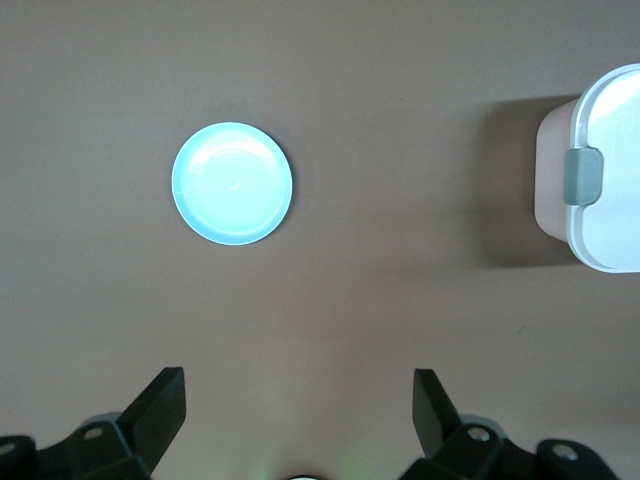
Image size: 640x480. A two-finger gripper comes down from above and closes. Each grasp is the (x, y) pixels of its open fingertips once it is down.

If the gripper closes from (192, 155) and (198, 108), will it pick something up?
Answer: No

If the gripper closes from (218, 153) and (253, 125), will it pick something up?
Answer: No

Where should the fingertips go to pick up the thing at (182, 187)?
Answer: [[237, 168], [238, 110]]

